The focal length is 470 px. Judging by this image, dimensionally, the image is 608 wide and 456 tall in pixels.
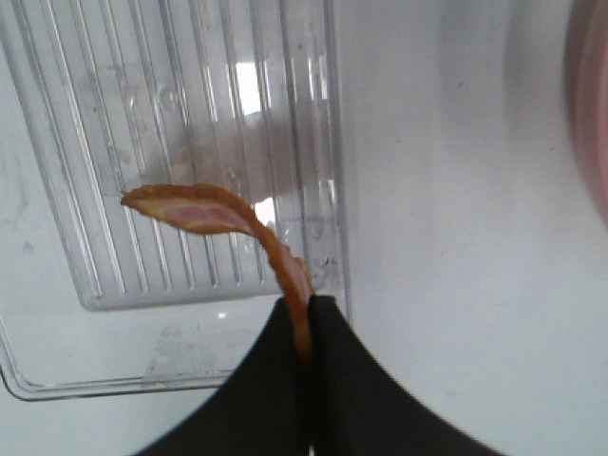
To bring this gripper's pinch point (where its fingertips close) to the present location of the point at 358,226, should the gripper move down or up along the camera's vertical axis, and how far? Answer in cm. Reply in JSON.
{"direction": "up", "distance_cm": 2.3}

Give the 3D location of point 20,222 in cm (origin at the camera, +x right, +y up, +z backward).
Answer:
(-12.4, -0.7, -20.9)

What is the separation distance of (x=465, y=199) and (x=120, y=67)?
15.2cm

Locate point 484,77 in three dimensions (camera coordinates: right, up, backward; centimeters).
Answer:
(7.2, 5.1, -18.6)

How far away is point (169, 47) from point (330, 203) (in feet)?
0.297

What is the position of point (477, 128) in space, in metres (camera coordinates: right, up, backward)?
(0.072, 0.032, -0.193)

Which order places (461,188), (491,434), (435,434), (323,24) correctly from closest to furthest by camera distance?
(435,434) → (323,24) → (461,188) → (491,434)

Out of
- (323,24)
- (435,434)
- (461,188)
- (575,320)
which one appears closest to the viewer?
(435,434)

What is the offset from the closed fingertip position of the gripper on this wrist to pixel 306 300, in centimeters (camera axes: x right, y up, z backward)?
(0.1, 0.9, 0.6)

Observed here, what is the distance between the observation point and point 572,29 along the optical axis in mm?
179

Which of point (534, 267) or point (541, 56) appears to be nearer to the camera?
point (541, 56)

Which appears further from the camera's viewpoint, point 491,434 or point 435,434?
point 491,434

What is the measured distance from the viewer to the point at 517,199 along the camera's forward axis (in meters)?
0.202

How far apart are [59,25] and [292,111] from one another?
0.311ft

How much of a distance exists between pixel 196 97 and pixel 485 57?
115mm

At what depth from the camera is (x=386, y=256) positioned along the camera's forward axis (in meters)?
0.213

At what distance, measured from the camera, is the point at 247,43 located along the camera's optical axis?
0.182 meters

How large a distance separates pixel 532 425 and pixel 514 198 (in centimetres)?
12.4

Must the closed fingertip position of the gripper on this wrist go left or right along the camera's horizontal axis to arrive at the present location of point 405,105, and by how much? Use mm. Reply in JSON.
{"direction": "right", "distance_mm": 42}

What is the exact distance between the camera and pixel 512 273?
214 millimetres

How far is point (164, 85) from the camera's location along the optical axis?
0.619ft

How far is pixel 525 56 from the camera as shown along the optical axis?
0.599 feet

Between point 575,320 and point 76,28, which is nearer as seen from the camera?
point 76,28

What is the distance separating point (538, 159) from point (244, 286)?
0.139m

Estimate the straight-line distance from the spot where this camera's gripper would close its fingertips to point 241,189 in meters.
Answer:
0.095

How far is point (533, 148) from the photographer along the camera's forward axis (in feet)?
0.639

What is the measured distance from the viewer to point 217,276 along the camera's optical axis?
0.217 meters
